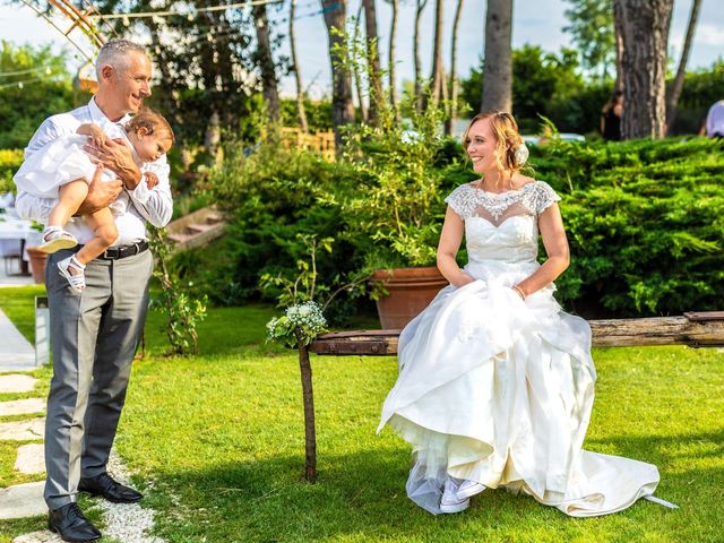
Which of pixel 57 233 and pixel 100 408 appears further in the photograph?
pixel 100 408

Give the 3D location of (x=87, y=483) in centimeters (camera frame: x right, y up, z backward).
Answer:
(-132, -102, -394)

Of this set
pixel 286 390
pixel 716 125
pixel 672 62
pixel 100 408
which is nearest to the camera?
pixel 100 408

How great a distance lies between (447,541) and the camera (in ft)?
11.0

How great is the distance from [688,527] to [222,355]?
15.1ft

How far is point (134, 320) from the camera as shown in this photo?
3.76m

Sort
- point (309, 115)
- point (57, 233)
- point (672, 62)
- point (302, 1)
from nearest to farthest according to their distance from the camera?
point (57, 233)
point (302, 1)
point (309, 115)
point (672, 62)

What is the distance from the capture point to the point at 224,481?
13.8ft

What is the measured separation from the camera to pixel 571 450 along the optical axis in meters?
3.61

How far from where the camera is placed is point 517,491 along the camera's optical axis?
3.84m

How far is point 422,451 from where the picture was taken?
3678mm

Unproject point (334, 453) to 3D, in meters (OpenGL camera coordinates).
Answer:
(-0.15, -1.01, -4.59)

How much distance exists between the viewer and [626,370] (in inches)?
251

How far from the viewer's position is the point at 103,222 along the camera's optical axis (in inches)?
136

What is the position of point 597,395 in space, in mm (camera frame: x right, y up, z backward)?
(1638, -860, -5711)

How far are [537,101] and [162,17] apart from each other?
2353cm

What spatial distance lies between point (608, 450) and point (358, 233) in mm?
4088

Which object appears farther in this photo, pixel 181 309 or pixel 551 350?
pixel 181 309

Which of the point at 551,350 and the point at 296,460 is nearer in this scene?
the point at 551,350

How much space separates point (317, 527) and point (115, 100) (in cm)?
205

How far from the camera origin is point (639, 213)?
7.58 meters

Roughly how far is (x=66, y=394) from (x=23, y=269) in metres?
12.6

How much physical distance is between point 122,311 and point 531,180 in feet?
6.75
